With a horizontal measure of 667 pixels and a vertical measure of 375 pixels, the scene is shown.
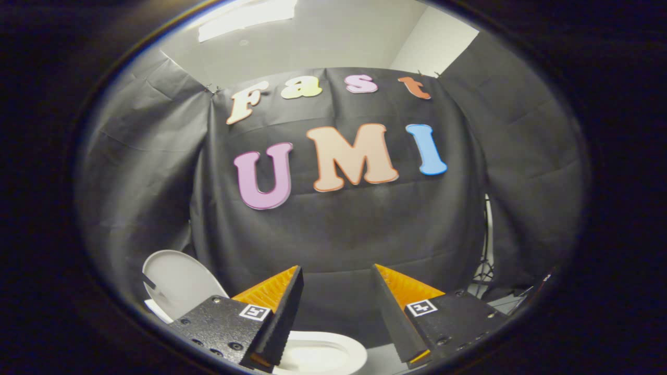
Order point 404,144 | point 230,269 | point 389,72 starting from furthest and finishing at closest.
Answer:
1. point 389,72
2. point 404,144
3. point 230,269

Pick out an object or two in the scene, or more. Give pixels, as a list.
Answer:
- round white plastic toilet lid (174,284)
- white toilet bowl (320,354)

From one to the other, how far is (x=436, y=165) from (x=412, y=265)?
505 millimetres

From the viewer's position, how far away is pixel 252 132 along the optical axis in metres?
0.725

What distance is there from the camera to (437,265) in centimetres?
54.9

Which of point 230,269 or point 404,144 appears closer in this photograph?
point 230,269

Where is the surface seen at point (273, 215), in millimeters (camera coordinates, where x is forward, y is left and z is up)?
(604, 249, -109)

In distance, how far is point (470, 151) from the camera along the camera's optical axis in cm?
69.1

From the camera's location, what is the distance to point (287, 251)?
0.561 m

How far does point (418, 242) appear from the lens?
576 millimetres

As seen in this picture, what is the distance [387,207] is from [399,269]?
0.931 ft

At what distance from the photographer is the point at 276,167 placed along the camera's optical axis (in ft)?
2.167

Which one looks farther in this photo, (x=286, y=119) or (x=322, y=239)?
(x=286, y=119)

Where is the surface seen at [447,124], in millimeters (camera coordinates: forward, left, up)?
(733, -626, 436)

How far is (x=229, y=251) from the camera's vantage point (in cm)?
54.9

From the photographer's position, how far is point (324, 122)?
2.377ft

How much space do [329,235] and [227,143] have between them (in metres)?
0.748

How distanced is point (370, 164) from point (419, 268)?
20.65 inches
